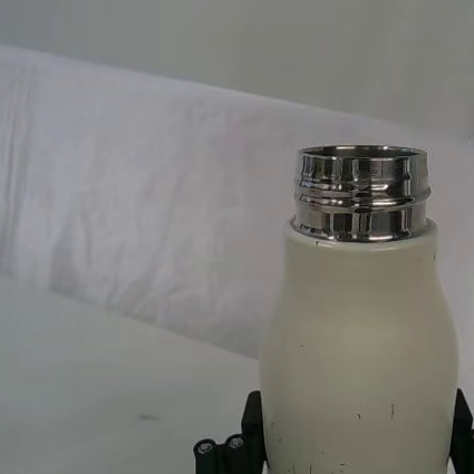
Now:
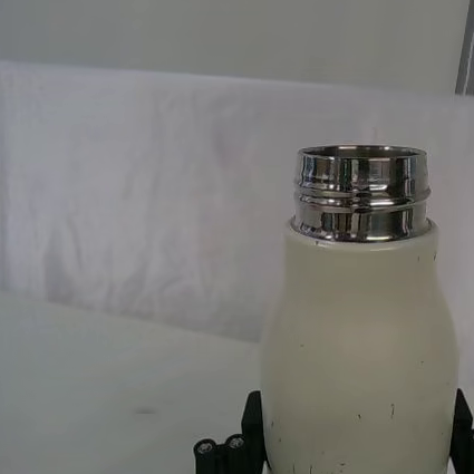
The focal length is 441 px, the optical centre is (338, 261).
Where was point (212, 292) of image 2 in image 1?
[218, 304]
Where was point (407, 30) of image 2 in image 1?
[436, 73]
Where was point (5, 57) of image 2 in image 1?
[40, 50]
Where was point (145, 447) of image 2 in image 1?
[144, 454]
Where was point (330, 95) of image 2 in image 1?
[361, 126]
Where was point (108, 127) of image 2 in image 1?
[138, 130]
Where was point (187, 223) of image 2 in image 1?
[203, 232]
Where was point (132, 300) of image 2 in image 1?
[135, 302]
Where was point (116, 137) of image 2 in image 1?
[144, 140]
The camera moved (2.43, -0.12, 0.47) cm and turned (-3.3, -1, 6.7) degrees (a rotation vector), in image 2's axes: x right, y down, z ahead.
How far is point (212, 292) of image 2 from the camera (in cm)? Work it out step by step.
Match in image 1: (218, 304)
Lens distortion: small
With the camera's turn undone = (218, 304) rotated by (3.3, 1, -6.7) degrees = (231, 292)
Shift in x = 231 - 212 = 19 px
Pixels from centre = 231 - 338 = -107 px
Depth = (focal length · move right - pixels from centre · move ahead) / shift = (441 · 2.43 - (-107) · 0.47) / 19 = (1071.63 - (-50.29)) / 19 = 1121.92 / 19 = 59.0 cm
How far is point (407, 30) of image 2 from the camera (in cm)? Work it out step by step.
Match in image 1: (436, 73)
Lens distortion: small
With the camera's turn undone = (436, 73) rotated by (3.3, 1, -6.7) degrees = (422, 30)
Shift in x = 422 - 407 = 15 px
Pixels from centre = 422 - 338 = 84 px
Depth = (focal length · move right - pixels from centre · move ahead) / shift = (441 · 2.43 - 84 · 0.47) / 15 = (1071.63 - 39.48) / 15 = 1032.15 / 15 = 68.8 cm
